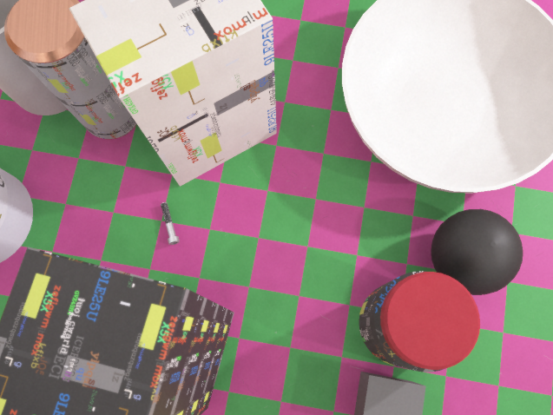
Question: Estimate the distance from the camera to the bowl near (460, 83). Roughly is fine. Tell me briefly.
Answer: Roughly 0.45m from the viewpoint.

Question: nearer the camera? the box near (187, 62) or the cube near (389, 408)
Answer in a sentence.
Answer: The closer one is the box.

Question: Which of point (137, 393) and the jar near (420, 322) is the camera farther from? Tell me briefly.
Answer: Probably the jar near (420, 322).

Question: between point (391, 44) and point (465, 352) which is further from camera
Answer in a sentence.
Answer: Point (391, 44), it's more distant.

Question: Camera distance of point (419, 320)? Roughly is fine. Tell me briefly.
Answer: 0.31m.

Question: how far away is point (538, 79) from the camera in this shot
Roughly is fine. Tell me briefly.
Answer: 0.43m, roughly.

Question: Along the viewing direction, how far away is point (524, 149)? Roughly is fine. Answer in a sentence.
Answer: It's roughly 0.42m from the lens.

